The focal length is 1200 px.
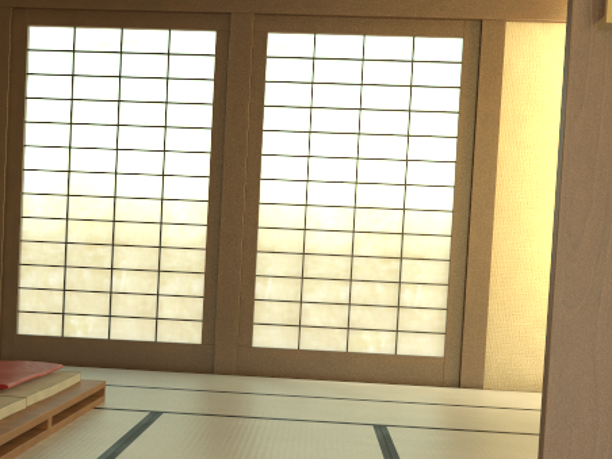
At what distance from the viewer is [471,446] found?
4.88m

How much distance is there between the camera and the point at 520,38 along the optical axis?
752 cm

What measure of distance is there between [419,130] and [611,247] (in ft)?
20.0

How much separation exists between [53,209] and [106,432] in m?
3.14

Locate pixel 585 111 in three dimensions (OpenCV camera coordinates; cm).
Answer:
(33, -14, 147)

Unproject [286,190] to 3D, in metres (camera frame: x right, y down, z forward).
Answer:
(-0.13, -0.24, 7.52)

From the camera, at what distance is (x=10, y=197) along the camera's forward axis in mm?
7514

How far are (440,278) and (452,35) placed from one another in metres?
1.47

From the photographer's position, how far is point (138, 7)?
748 cm

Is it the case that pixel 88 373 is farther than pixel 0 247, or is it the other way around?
pixel 0 247

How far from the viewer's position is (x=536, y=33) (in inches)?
296

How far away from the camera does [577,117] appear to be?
4.82 feet

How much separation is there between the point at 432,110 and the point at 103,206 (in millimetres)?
2116

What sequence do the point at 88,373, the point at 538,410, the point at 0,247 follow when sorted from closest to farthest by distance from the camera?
the point at 538,410 < the point at 88,373 < the point at 0,247

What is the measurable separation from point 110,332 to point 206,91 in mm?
1623

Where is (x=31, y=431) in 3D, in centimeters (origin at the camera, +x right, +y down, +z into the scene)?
(-102, 75, 437)

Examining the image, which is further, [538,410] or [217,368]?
[217,368]

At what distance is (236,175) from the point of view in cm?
746

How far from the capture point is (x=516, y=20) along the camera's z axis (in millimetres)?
7495

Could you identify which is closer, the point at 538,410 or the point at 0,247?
the point at 538,410

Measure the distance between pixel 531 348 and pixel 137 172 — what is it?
2.66m

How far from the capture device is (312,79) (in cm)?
753

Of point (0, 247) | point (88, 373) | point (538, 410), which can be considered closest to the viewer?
point (538, 410)
